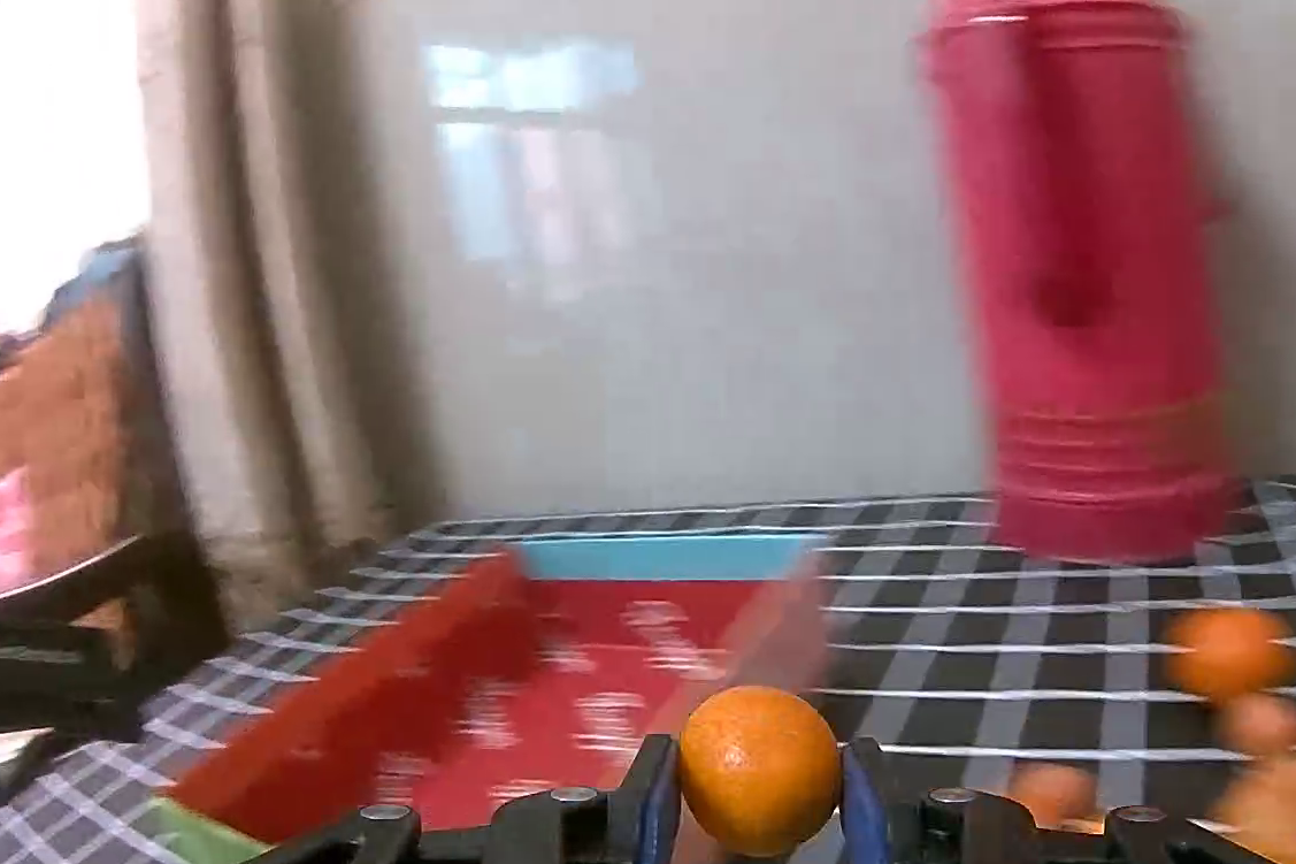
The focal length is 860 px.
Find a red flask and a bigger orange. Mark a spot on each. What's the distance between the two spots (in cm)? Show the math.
Red flask: at (1052, 54), depth: about 32.5 cm
Bigger orange: at (759, 761), depth: about 12.2 cm
Difference in the image plane: about 28.7 cm
Depth difference = 32.5 - 12.2 = 20.3 cm
Total distance = sqrt(difference in the image plane^2 + depth difference^2) = sqrt(28.7^2 + 20.3^2) = 35.2 cm
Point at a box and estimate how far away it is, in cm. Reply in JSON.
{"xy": [535, 672], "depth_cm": 40.5}
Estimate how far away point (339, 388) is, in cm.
69.4
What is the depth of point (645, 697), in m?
0.364
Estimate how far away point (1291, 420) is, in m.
0.470
